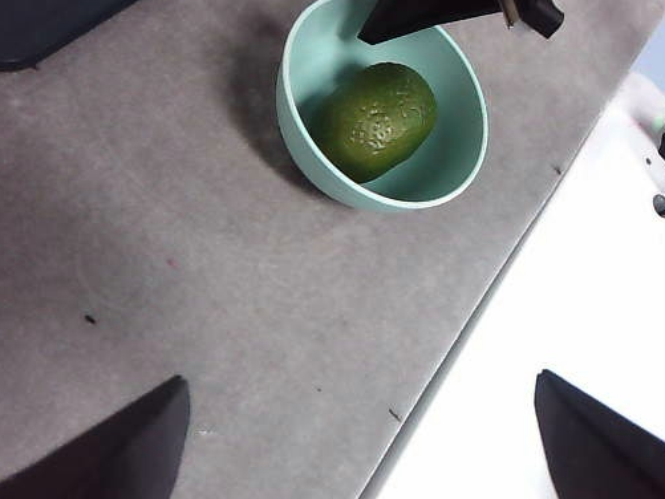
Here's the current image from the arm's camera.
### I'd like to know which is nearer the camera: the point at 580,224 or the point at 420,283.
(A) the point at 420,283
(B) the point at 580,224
A

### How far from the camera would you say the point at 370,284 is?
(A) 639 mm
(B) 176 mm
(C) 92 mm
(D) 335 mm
D

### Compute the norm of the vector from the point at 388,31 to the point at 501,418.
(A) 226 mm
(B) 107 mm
A

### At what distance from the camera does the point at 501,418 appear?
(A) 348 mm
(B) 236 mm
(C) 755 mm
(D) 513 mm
A

